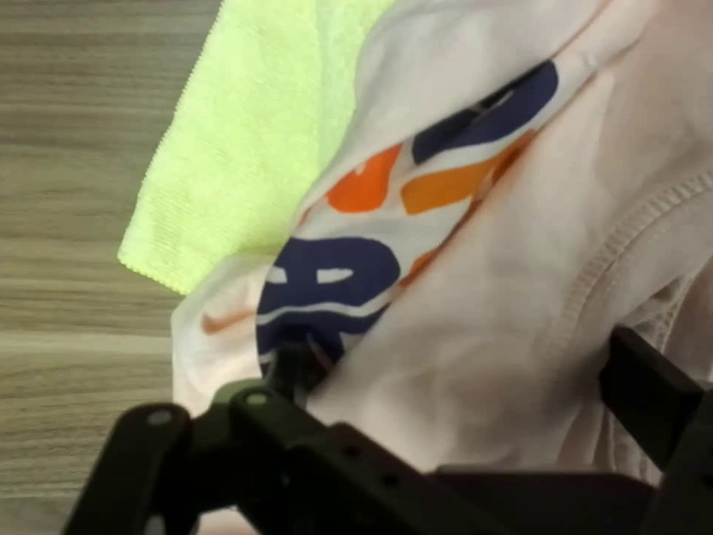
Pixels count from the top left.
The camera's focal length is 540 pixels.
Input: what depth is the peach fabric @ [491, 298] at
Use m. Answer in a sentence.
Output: The peach fabric @ [491, 298] has a depth from the camera of 0.146m.
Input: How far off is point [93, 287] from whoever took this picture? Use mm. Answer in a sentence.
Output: The range from the camera to point [93, 287] is 236mm.
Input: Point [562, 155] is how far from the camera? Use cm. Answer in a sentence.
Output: The z-distance from the camera to point [562, 155] is 14.1cm.
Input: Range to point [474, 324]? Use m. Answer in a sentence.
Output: The camera sees point [474, 324] at a depth of 0.148m.
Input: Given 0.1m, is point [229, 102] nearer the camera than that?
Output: Nope
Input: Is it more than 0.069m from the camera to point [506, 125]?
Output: Yep
